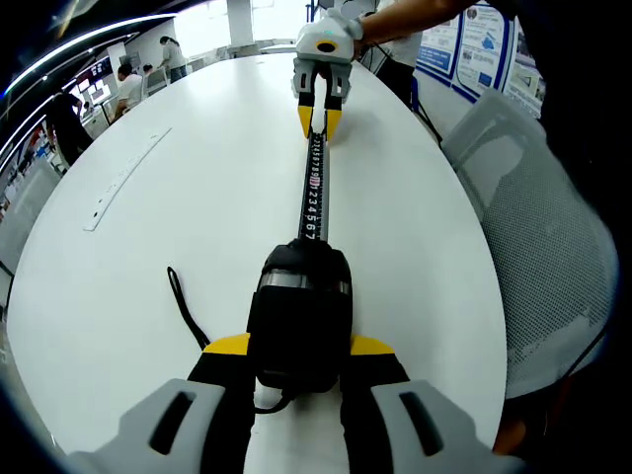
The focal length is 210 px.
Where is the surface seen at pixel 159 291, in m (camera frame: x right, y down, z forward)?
(-0.151, 0.049, 0.180)

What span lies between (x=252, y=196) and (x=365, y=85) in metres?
0.636

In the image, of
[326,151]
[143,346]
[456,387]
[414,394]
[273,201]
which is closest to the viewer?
[414,394]

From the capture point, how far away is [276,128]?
345mm

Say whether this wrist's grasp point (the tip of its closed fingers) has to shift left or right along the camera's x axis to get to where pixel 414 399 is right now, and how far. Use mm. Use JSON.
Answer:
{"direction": "right", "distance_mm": 35}

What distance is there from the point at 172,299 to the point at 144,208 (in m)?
0.170

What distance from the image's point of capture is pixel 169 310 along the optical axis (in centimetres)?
17.0

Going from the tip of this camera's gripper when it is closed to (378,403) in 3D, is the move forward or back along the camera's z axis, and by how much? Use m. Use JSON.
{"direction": "back", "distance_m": 0.063}

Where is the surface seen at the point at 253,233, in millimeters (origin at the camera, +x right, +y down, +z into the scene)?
(-53, -12, 217)

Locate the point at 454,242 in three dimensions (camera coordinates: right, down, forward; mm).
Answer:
(180, -3, 205)

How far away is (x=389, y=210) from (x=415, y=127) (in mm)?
293

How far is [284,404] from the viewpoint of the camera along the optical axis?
0.122 meters

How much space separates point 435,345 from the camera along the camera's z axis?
14.7 cm

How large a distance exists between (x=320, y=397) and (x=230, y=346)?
0.299 feet

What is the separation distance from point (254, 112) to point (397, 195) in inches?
14.54

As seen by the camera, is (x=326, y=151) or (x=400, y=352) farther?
(x=326, y=151)

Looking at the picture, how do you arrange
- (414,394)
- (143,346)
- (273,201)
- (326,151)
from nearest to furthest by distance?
(414,394) < (143,346) < (273,201) < (326,151)

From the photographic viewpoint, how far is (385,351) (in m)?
0.090

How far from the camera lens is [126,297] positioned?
0.174 metres

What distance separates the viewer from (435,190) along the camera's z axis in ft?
0.830

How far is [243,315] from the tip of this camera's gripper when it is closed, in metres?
0.078

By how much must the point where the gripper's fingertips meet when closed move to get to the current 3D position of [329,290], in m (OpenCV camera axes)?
(0.009, -0.036, -0.014)

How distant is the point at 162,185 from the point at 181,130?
223mm

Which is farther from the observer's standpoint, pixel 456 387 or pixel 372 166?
pixel 372 166

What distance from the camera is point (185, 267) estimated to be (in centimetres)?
19.6

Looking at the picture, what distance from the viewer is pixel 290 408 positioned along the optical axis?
0.417 feet
